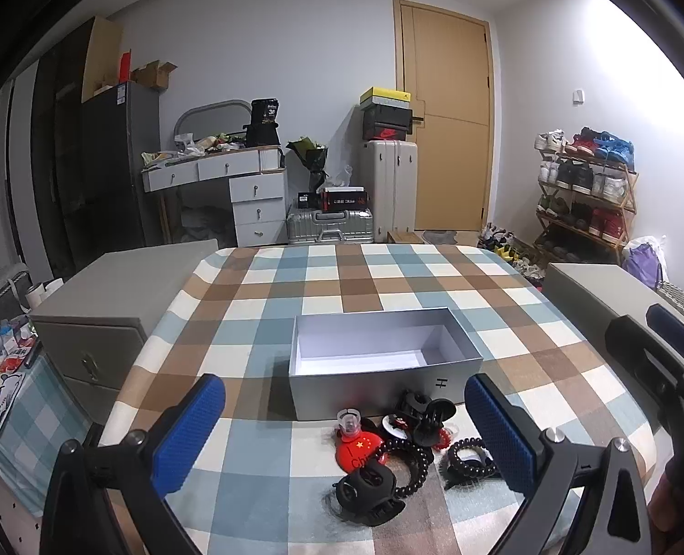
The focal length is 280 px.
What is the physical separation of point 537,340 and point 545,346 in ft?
0.063

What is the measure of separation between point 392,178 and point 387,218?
0.264 m

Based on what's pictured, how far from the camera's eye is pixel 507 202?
2.142m

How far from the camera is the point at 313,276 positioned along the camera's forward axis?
1.826 ft

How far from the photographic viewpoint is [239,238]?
1.767m

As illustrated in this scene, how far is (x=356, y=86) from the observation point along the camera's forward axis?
1.804 meters

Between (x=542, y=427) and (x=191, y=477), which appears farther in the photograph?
(x=542, y=427)

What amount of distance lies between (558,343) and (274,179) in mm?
1653

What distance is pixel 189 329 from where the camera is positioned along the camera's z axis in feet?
1.291

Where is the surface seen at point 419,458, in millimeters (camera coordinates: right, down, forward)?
(66, 153, 196)

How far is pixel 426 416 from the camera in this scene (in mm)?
210

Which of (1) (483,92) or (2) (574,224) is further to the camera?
(1) (483,92)

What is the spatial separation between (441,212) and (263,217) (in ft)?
4.969

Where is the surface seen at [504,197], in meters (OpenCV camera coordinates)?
(1.450, -0.743, 2.165)

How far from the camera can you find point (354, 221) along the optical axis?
1.539 m

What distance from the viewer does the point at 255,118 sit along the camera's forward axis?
58.75 inches

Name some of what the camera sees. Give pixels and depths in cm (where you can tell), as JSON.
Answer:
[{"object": "checked tablecloth", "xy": [390, 278], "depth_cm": 54.3}, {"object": "red badge", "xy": [360, 450], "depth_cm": 21.2}, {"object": "black coil hair tie", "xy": [470, 456]}, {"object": "black bead bracelet", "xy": [412, 462]}]

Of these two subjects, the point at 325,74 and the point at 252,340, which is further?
the point at 325,74
